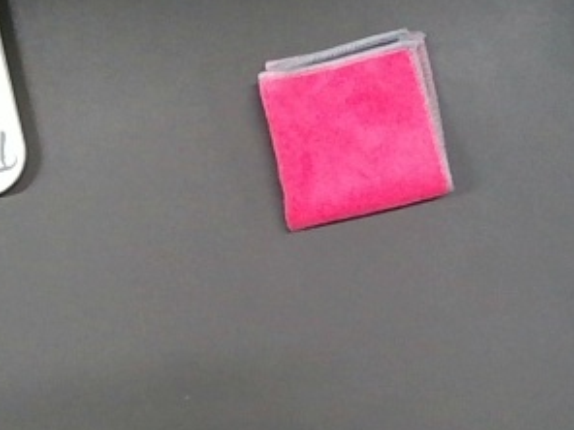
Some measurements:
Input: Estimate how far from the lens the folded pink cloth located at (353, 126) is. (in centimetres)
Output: 53.2
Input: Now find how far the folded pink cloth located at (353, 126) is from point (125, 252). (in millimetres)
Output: 199
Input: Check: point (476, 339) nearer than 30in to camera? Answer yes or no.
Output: Yes.
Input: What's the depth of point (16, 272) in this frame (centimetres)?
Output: 58.6
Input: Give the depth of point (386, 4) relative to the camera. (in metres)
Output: 0.541
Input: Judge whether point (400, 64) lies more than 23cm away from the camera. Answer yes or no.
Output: Yes.
